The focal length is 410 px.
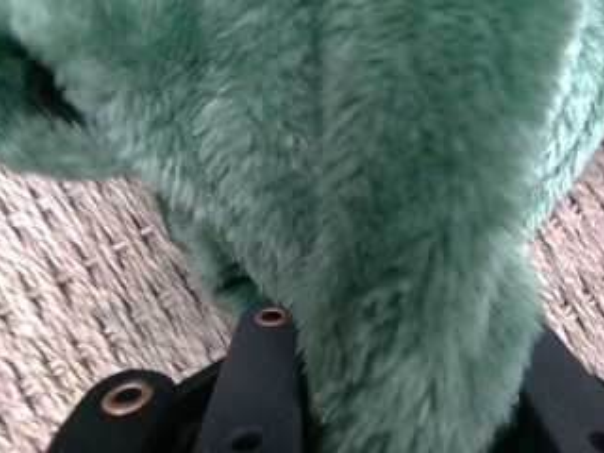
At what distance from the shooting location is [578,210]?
146mm

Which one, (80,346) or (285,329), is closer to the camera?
(285,329)

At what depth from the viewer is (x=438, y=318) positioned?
0.186 ft

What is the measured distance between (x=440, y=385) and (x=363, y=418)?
12 mm

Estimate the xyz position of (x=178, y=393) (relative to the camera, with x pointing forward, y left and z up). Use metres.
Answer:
(0.069, 0.020, -0.028)

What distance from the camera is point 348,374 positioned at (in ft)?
0.197

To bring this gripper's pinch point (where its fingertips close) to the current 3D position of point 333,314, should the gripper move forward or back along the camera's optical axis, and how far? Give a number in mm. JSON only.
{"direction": "back", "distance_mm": 48}

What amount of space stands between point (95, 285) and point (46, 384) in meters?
0.036

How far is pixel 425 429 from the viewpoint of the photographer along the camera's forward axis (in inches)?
2.19

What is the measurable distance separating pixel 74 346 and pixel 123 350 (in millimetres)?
17

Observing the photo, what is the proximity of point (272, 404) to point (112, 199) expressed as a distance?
0.116 m

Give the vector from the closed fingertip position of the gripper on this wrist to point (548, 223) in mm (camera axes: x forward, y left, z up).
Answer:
(34, -74, 7)

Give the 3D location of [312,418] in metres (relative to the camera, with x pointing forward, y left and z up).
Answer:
(0.063, -0.002, -0.030)

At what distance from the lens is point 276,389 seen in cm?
6.4

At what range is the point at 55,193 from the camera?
15.1 cm

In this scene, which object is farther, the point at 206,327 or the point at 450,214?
the point at 206,327

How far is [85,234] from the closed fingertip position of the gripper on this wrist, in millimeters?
102

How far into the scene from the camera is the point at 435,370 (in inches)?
2.21

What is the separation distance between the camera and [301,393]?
6.4cm

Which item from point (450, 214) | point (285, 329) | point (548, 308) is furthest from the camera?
point (548, 308)

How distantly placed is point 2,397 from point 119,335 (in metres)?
0.043

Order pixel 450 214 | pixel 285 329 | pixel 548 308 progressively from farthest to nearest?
1. pixel 548 308
2. pixel 285 329
3. pixel 450 214

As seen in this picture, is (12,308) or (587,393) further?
(12,308)

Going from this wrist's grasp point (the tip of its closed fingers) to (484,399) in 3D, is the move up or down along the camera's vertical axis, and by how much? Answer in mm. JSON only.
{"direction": "down", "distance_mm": 19}

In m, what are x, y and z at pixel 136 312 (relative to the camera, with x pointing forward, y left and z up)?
(0.146, 0.057, -0.030)

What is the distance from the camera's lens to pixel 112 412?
6.2 cm

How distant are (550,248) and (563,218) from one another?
13mm
